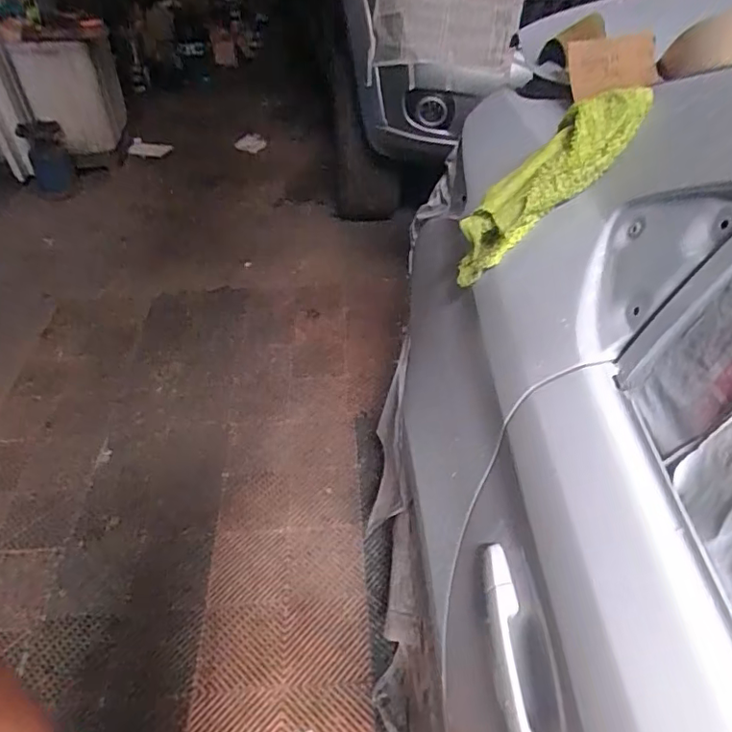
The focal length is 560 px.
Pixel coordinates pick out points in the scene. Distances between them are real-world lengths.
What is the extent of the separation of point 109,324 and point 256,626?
122.5cm

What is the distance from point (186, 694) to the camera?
4.048ft

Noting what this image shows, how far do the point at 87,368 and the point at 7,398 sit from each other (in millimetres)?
384

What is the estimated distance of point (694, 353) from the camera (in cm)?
41.4

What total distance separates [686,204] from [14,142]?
2.45 meters

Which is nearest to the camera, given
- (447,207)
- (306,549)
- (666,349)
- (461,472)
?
(666,349)

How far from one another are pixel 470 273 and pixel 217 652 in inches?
42.96

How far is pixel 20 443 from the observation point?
1.65 meters

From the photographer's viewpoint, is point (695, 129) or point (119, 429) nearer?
point (695, 129)

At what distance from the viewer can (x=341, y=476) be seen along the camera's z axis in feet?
5.42

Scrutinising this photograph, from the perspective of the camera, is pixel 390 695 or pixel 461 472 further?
pixel 390 695

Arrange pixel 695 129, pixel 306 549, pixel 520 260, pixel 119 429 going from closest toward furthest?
pixel 695 129 → pixel 520 260 → pixel 306 549 → pixel 119 429

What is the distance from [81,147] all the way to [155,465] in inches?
62.03

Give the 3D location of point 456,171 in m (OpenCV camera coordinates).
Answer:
(0.170, -0.365, 1.043)

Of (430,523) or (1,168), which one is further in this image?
(1,168)

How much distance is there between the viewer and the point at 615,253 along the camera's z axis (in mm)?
543

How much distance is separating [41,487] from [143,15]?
1.76m

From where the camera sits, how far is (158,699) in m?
1.23

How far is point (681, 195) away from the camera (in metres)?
0.47

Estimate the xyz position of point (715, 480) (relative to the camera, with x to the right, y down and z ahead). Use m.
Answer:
(0.236, 0.078, 0.376)

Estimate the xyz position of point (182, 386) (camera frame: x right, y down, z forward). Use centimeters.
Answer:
(-63.2, 7.1, 190.9)

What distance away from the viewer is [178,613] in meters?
1.37

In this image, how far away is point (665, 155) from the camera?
1.745ft
